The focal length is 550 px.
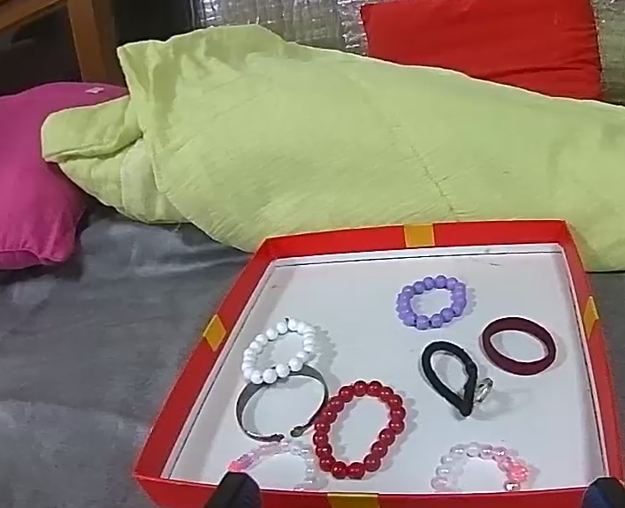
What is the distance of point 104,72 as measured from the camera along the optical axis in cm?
93.1

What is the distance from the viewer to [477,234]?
439 mm

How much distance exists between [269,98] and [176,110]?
10.1cm

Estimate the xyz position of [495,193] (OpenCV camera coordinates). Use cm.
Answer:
(15.0, -5.3, 43.3)

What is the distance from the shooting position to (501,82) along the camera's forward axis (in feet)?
2.752

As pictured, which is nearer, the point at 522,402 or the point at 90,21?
the point at 522,402

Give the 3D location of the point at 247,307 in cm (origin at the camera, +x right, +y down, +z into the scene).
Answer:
(-5.4, 4.3, 44.6)

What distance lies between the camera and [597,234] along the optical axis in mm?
400

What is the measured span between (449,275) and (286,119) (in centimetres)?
20.1

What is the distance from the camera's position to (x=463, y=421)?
288 mm

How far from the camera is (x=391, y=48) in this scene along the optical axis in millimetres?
934

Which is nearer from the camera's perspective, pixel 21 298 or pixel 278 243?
pixel 278 243

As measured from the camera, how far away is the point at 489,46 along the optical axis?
851 millimetres

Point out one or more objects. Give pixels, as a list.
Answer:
- white bracelet (280,354)
- grey metal bangle (276,407)
- maroon band (519,345)
- purple bracelet (430,304)

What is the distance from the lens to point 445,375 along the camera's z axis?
0.324 meters

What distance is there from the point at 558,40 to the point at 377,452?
0.801 meters

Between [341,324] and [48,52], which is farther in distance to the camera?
[48,52]

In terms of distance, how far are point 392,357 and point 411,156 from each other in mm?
183
